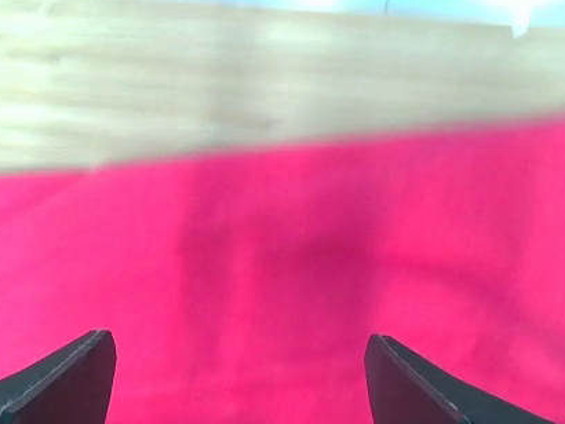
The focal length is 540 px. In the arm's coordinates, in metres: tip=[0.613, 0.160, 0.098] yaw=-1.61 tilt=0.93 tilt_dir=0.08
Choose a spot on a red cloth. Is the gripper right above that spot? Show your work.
Red cloth: pixel (241, 273)
Spot straight below the gripper: (266, 332)
Offset right in the picture: about -0.009 m
Offset up in the picture: about 0.024 m
Picture right, in the arm's axes = (cos(yaw), sin(yaw)) = (cos(-1.61), sin(-1.61)) = (-0.039, -0.999)
Picture up, in the arm's axes = (-sin(yaw), cos(yaw)) = (0.999, -0.039)
Move = offset right * picture right + offset up * picture up = -0.009 * (-0.039, -0.999) + 0.024 * (0.999, -0.039) = (0.024, 0.008) m
Goal = tip + move = (0.613, 0.160) + (0.024, 0.008) = (0.637, 0.168) m
Distance to move = sqrt(0.024^2 + 0.008^2) = 0.025 m
Lined up (within 0.02 m)? 0.025 >= 0.02, so no
